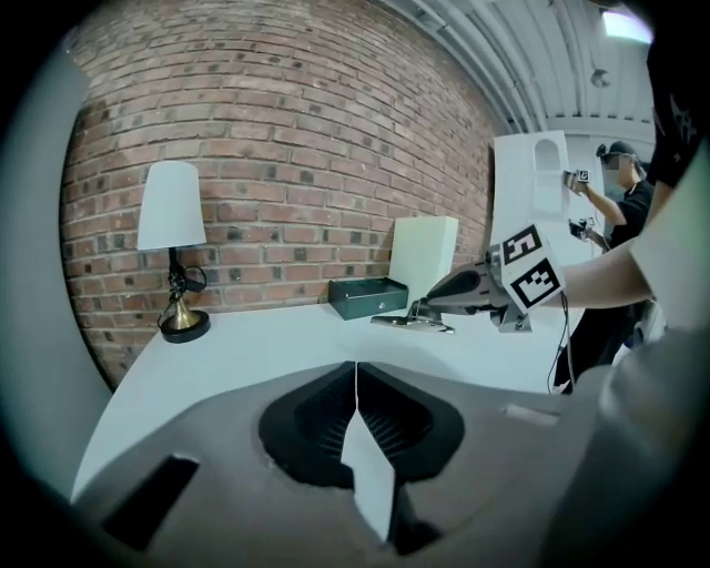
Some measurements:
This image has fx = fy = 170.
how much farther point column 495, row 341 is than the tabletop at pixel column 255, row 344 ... 6.5 centimeters
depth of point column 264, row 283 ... 47.0 centimeters
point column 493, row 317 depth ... 21.9 centimeters
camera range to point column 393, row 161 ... 56.7 centimeters
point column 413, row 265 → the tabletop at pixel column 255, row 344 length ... 51.9 centimeters
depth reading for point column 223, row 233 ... 37.7 centimeters
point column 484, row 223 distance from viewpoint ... 107.8 centimeters
